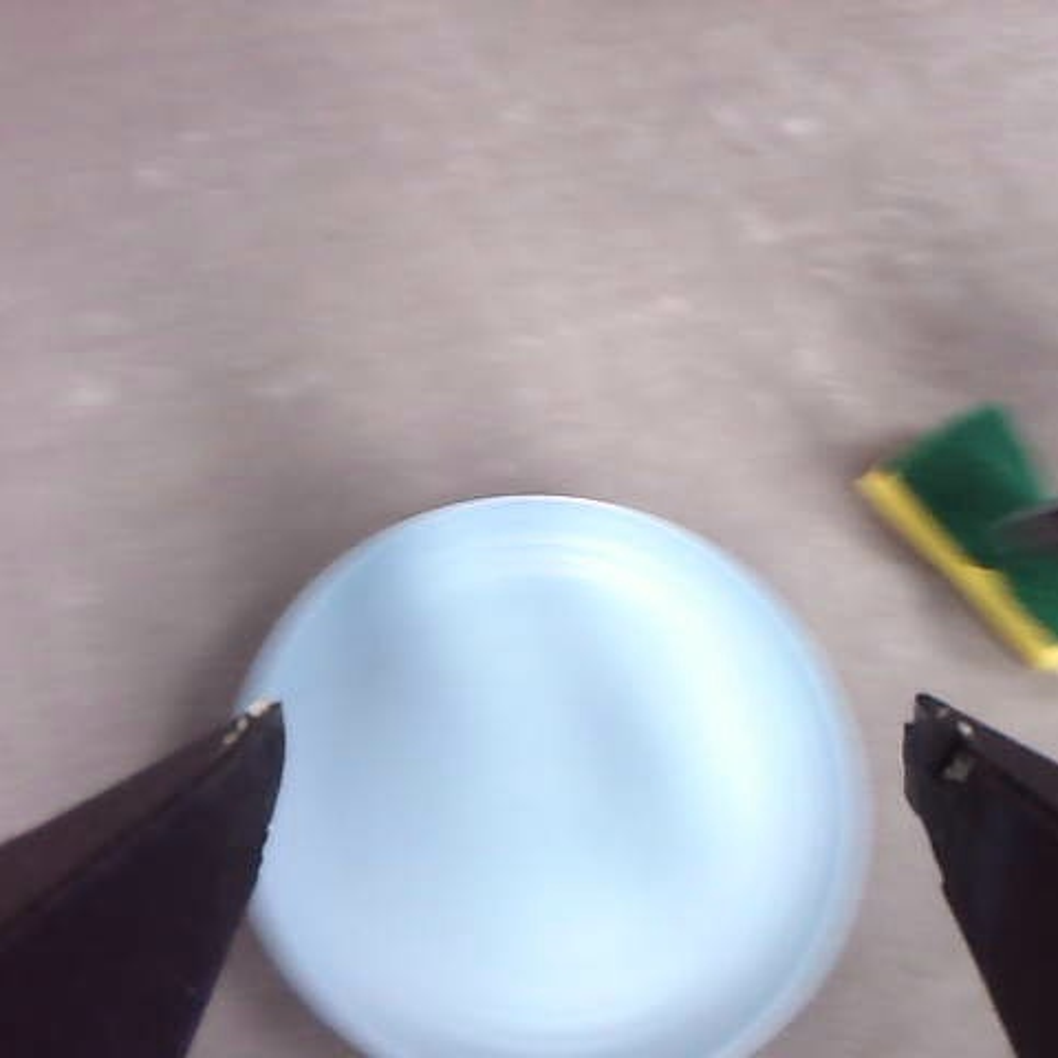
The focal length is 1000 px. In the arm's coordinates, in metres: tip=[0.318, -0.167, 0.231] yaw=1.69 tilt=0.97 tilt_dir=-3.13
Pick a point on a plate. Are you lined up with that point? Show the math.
Plate: at (571, 821)
Going straight down, the gripper lands at: (500, 1008)
Error right in the picture ≈ 0.022 m
Error up in the picture ≈ 0.058 m
Picture right, in the arm's axes = (cos(yaw), sin(yaw)) = (cos(1.69), sin(1.69)) = (-0.119, 0.993)
Picture up, in the arm's axes = (-sin(yaw), cos(yaw)) = (-0.993, -0.119)
Move = error right × picture right + error up × picture up = 0.022 × (-0.119, 0.993) + 0.058 × (-0.993, -0.119) = (-0.060, 0.015) m
Goal = tip + move = (0.318, -0.167) + (-0.060, 0.015) = (0.258, -0.152) m
Distance to move = √((-0.060)² + 0.015²) = 0.062 m
Lined up (within 0.02 m)? 0.062 ≥ 0.02, so no
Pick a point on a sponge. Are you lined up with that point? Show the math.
Sponge: at (948, 490)
Going straight down, the gripper lands at: (500, 1008)
Error right in the picture ≈ 0.172 m
Error up in the picture ≈ 0.191 m
Picture right, in the arm's axes = (cos(yaw), sin(yaw)) = (cos(1.69), sin(1.69)) = (-0.119, 0.993)
Picture up, in the arm's axes = (-sin(yaw), cos(yaw)) = (-0.993, -0.119)
Move = error right × picture right + error up × picture up = 0.172 × (-0.119, 0.993) + 0.191 × (-0.993, -0.119) = (-0.210, 0.148) m
Goal = tip + move = (0.318, -0.167) + (-0.210, 0.148) = (0.108, -0.019) m
Distance to move = √((-0.210)² + 0.148²) = 0.257 m
Lined up (within 0.02 m)? 0.257 ≥ 0.02, so no
